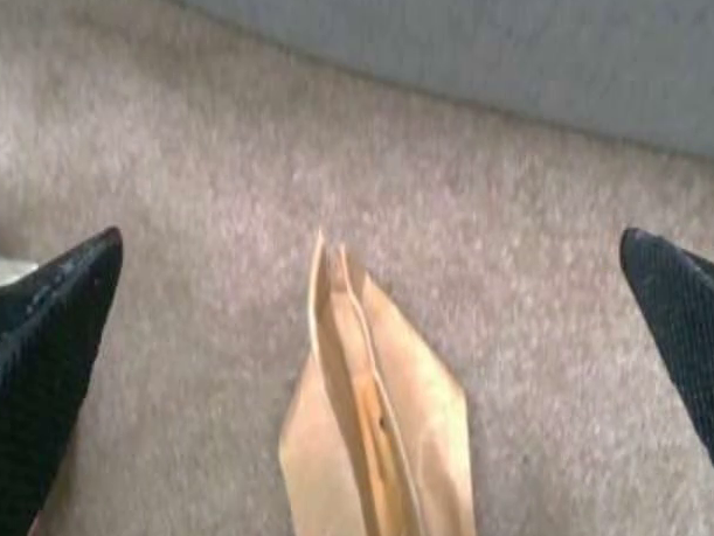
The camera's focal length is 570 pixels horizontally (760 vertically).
Question: How far would I have to move to get from the point at (340, 352) to the point at (80, 65) in a straight line, in mm? Answer in a sentence.
Answer: As the crow flies, the point at (340, 352) to the point at (80, 65) is 219 mm.

Question: I'd like the distance from the camera to the point at (520, 474). (in mm) Answer in a sentence.
Answer: The estimated depth of the point at (520, 474) from the camera is 314 mm.

Question: From the camera, how far is the point at (80, 65), in mm? Answer in a sentence.
Answer: Relative to the camera, the point at (80, 65) sits at a depth of 357 mm.

Question: What distance separates the point at (178, 146) from the point at (272, 104), in mm? Answer in a sentence.
Answer: As the crow flies, the point at (178, 146) to the point at (272, 104) is 61 mm.

Question: What distance separates the point at (340, 352) from the camera, in mm? Answer in a sentence.
Answer: Seen from the camera, the point at (340, 352) lies at a depth of 318 mm.

